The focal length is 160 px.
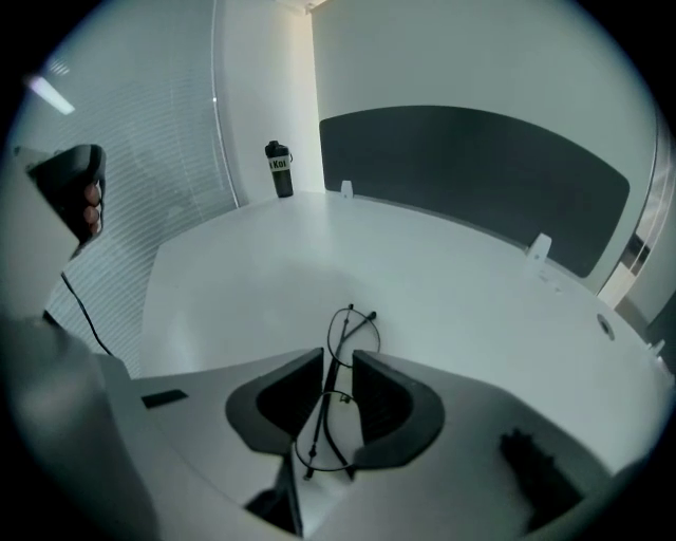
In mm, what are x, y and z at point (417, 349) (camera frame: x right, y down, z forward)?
(73, 74, 133)

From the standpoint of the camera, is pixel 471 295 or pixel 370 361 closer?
pixel 370 361

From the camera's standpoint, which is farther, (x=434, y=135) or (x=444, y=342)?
(x=434, y=135)

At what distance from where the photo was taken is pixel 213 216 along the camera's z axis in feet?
1.67

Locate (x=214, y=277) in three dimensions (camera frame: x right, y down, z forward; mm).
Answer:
(-210, 11, 226)

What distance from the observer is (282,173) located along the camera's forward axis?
0.53 meters

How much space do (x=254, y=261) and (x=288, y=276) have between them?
8.5 centimetres

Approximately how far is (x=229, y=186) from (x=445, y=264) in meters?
0.73

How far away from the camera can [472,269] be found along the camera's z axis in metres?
0.21

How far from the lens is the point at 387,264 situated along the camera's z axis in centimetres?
22.9

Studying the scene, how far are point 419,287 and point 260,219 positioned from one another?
432 millimetres

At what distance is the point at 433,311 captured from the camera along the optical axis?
0.533 feet

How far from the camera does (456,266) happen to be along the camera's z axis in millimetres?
216

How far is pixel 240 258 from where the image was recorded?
264 mm

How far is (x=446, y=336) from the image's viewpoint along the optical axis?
0.453 ft

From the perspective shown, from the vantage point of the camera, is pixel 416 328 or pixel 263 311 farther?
pixel 263 311

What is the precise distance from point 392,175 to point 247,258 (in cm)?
39.6

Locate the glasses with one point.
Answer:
(335, 372)
